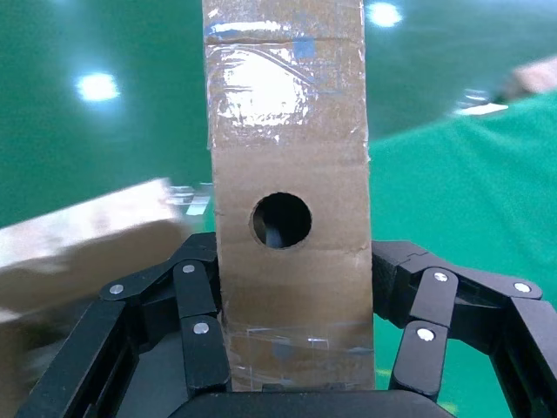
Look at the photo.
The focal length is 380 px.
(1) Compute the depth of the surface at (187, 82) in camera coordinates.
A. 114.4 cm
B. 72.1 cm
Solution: B
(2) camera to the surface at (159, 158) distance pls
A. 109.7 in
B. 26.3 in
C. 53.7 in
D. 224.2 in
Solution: B
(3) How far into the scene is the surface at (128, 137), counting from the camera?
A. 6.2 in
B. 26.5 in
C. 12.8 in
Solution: B
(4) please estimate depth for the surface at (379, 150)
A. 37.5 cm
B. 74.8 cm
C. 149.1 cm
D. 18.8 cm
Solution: B
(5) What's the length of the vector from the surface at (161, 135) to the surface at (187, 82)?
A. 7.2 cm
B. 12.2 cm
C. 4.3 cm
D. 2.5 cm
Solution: B
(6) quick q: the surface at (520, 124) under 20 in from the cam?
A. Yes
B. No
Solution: B
